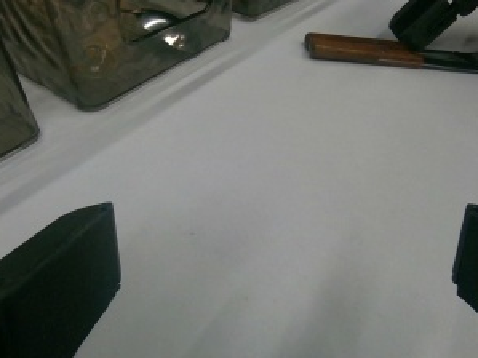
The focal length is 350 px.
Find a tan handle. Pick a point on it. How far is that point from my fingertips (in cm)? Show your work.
Where the fingertips would meet: pixel (283, 214), depth ≈ 11.4 cm
Tan handle: pixel (330, 47), depth ≈ 28.2 cm
Forward = object depth − fingertip depth = 28.2 − 11.4 = 16.8 cm
Right of the fingertips ≈ 5.2 cm
Down from the fingertips ≈ -12.5 cm
Total distance = √(forward² + right² + down²) = √(16.8² + 5.2² + (-12.5)²) = 21.6 cm
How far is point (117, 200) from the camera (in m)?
0.172
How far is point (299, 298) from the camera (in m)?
0.150
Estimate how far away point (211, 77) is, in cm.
25.4
